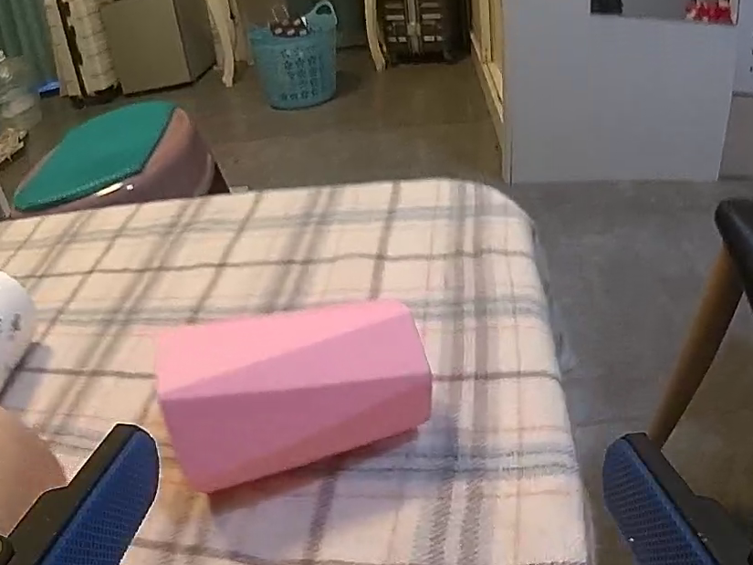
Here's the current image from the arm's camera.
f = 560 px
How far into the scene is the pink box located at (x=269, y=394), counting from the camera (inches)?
approx. 7.2 in
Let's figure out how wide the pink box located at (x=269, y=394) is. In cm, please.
approx. 5.6 cm
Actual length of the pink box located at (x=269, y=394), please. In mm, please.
approx. 94 mm
